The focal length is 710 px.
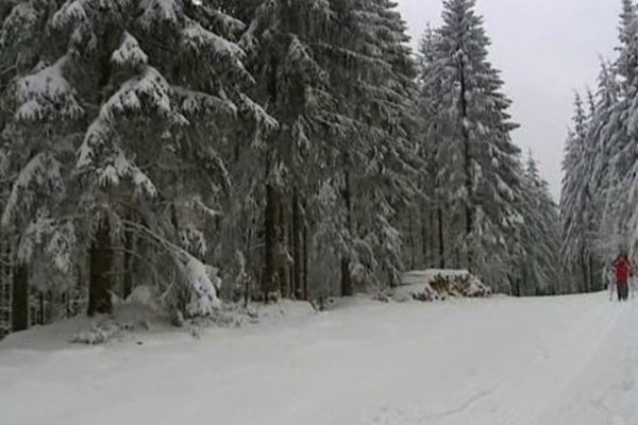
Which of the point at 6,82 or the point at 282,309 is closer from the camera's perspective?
the point at 6,82

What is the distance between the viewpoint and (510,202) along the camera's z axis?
3519cm

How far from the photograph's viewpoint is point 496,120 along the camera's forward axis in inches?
1388

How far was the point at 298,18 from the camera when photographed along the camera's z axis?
18.5 metres

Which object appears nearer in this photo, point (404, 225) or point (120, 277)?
point (120, 277)

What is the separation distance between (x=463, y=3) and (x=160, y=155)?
26.2 m

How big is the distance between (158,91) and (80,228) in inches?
102

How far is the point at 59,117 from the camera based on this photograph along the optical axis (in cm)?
1134

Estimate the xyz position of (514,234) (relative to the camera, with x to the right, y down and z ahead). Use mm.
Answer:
(9660, 1079, 35312)

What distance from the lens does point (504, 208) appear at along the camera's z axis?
34.3m

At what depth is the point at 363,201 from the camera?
2550 cm

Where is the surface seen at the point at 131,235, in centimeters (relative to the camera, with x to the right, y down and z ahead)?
(-347, 42, 1317)

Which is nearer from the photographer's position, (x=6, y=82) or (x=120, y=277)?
(x=6, y=82)

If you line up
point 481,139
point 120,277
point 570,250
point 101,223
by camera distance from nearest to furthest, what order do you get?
point 101,223, point 120,277, point 481,139, point 570,250

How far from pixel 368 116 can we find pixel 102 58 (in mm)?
11640

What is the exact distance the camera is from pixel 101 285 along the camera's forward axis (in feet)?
40.7

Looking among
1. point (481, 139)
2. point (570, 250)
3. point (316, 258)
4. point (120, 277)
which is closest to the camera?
point (120, 277)

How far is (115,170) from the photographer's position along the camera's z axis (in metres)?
10.7

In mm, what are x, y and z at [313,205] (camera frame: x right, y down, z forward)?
(-185, -219, 22578)

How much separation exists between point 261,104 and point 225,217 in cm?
313

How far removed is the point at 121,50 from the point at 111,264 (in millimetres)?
3899

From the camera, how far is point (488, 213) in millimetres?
34469

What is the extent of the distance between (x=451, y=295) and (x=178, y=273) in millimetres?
15940
